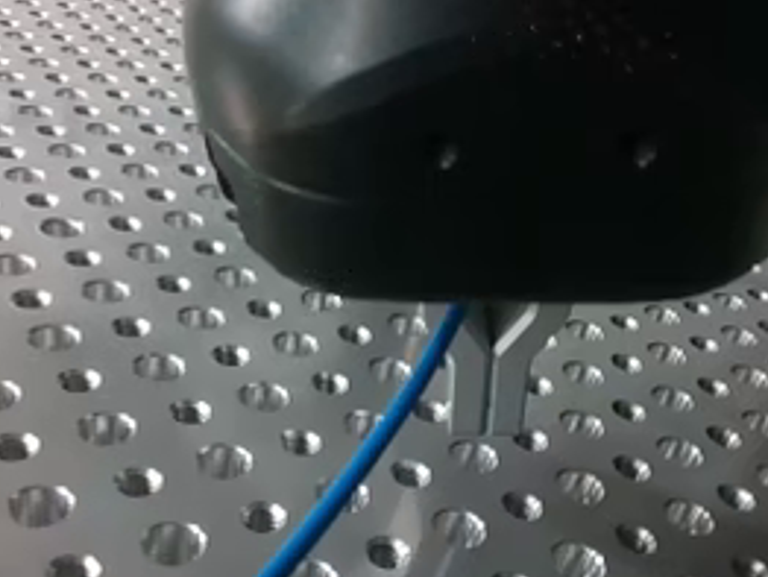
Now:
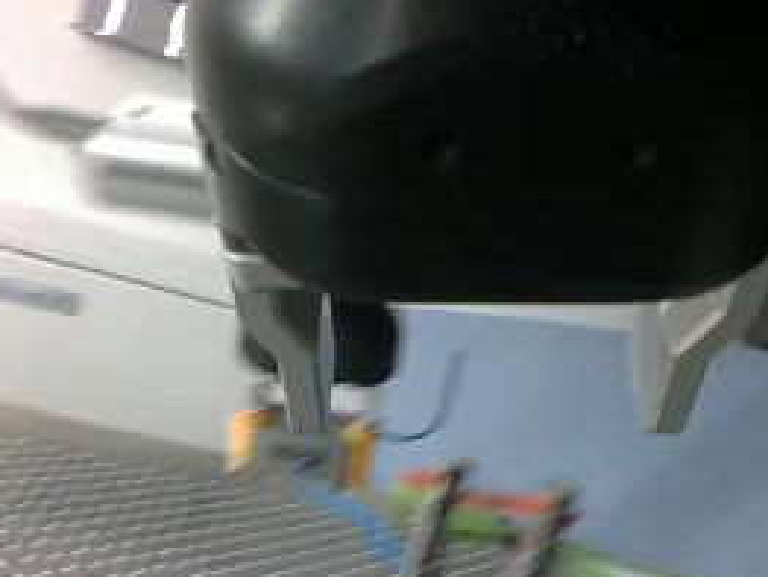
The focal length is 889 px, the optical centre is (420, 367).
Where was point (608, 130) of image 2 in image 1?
on the gripper
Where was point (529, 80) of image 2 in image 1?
on the gripper
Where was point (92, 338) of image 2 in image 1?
out of view
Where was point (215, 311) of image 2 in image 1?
out of view
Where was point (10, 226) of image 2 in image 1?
out of view
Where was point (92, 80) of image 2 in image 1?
out of view
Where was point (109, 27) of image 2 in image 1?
out of view
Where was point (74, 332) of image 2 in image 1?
out of view
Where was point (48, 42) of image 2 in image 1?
out of view
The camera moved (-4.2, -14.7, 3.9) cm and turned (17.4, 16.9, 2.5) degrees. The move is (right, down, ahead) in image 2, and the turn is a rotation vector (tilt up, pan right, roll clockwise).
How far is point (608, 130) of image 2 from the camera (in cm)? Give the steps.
Match in image 1: it moves with the camera, so can't triangulate
Depth ≈ 7.7 cm
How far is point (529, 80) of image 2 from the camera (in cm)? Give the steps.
Match in image 1: it moves with the camera, so can't triangulate
Depth ≈ 7.3 cm
